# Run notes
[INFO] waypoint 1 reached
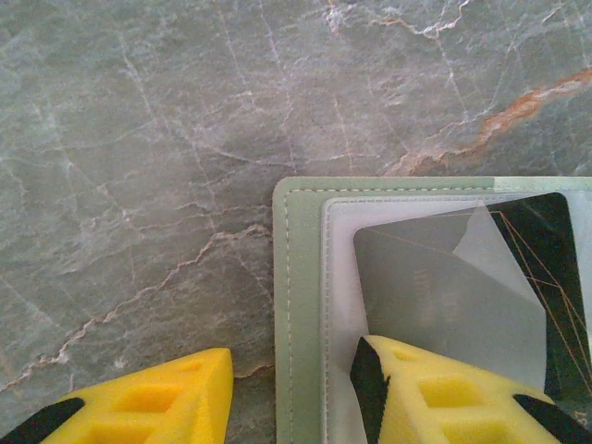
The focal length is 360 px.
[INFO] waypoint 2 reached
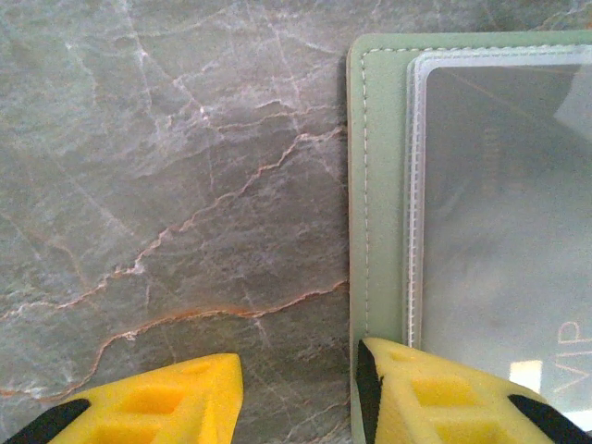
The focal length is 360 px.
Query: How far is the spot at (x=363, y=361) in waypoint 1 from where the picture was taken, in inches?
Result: approx. 3.4 in
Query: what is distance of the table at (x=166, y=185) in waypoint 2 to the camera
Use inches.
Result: approx. 3.3 in
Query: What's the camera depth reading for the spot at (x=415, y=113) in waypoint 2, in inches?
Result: approx. 3.3 in
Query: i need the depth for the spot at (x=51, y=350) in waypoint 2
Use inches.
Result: approx. 3.4 in
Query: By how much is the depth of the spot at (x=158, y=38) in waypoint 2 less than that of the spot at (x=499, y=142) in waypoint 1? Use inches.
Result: 0.8 in
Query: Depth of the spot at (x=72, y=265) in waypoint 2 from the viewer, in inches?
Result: approx. 3.3 in
